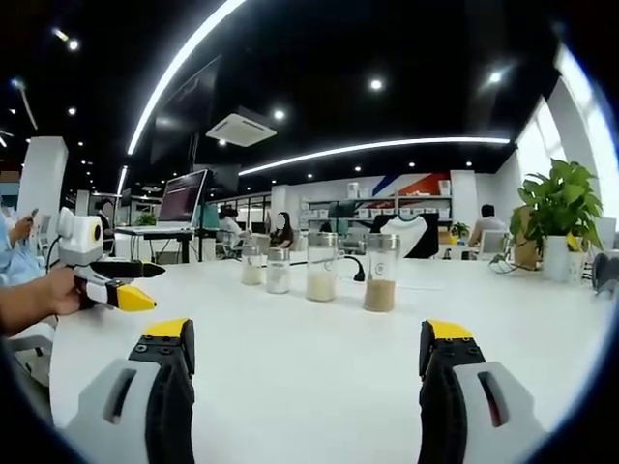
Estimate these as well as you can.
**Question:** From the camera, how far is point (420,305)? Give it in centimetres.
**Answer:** It's roughly 29.2 centimetres from the lens.

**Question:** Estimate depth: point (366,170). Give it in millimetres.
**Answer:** Approximately 5315 millimetres.

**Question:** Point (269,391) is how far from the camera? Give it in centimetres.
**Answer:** Its depth is about 11.6 centimetres.

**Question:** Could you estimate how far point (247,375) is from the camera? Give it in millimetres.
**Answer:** Maybe 133 millimetres.

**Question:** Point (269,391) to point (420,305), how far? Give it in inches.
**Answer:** Roughly 11.0 inches.

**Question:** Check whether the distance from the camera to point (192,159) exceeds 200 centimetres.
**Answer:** no

